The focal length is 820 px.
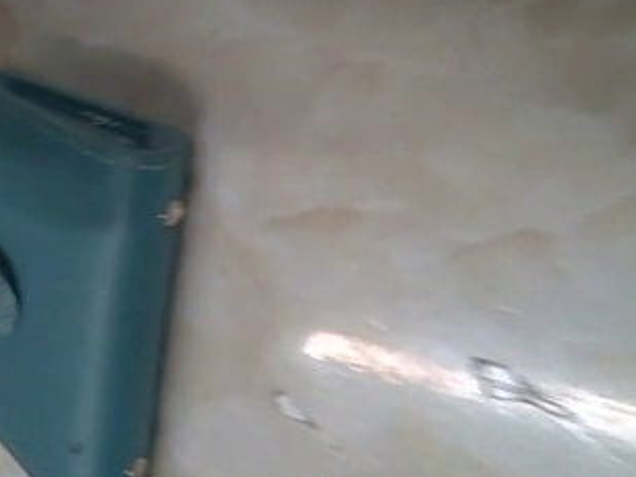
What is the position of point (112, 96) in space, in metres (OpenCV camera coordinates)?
(-0.050, -0.035, 0.194)

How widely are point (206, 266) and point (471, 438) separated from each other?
0.227 ft

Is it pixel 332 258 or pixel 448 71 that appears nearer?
pixel 448 71

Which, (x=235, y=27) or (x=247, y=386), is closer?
(x=235, y=27)

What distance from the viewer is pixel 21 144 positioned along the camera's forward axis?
0.185 meters

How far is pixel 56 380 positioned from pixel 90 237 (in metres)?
0.042

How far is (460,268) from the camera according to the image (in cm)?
15.9

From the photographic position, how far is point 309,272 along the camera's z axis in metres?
0.178

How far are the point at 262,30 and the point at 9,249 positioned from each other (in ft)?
0.281

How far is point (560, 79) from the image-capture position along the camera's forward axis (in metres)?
0.141

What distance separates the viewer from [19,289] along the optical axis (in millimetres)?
198

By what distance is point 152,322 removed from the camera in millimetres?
190

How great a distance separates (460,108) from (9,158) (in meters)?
0.107

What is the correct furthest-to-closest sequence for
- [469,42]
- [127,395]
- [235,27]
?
[127,395], [235,27], [469,42]

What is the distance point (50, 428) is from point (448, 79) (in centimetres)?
13.1

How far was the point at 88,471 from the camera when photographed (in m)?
0.199

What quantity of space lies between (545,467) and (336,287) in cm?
5.2

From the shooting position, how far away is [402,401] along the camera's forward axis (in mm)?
174

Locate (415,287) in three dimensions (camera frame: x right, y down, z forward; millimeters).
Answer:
(18, 9, 165)

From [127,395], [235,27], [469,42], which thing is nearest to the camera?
[469,42]

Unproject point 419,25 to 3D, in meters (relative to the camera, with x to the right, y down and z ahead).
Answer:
(0.018, -0.038, 0.150)

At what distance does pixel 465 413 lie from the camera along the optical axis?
0.548 feet
